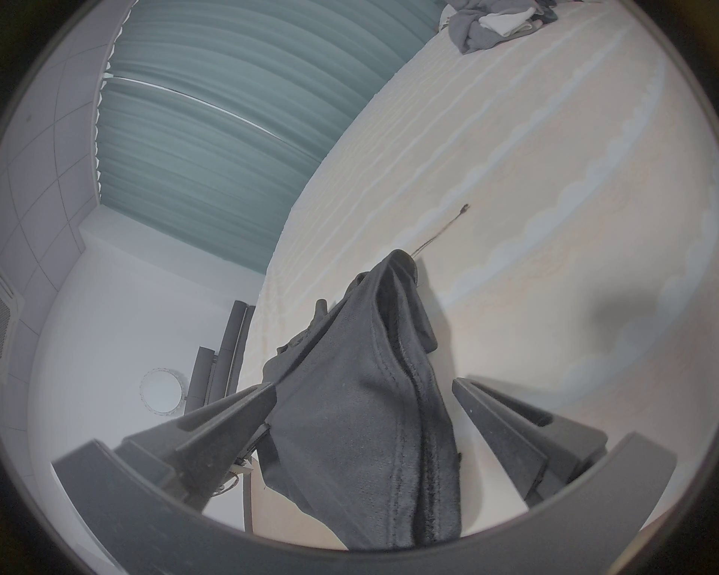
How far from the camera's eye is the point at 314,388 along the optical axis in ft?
0.56

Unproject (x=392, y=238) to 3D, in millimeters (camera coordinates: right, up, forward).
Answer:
(34, 50, 193)

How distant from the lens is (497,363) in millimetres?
81

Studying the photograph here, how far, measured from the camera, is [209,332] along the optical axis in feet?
5.99

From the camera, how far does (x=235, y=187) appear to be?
4.783ft

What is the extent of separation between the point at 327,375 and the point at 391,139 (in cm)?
38.7

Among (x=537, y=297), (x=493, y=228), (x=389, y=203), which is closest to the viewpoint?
(x=537, y=297)

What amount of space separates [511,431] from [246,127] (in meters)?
1.87

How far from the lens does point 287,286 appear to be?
0.48 m

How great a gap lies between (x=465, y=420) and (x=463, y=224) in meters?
0.13

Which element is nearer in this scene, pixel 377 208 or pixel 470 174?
pixel 470 174

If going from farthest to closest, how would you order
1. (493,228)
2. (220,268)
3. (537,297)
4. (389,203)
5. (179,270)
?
1. (220,268)
2. (179,270)
3. (389,203)
4. (493,228)
5. (537,297)

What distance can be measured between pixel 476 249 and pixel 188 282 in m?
2.55

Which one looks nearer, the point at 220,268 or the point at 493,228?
the point at 493,228

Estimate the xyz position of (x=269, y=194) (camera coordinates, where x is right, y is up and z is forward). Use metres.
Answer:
(-0.815, 0.844, 1.569)

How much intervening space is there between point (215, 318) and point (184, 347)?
19.61 inches

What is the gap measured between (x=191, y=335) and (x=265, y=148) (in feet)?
6.58

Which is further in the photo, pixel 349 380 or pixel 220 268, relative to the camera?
pixel 220 268

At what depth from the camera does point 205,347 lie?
173.0cm

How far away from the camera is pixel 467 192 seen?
0.13 meters

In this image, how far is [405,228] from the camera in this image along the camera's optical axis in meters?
0.18

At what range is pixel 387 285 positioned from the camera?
0.14 m

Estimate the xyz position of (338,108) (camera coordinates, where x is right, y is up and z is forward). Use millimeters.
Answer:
(-142, 1268, 1066)
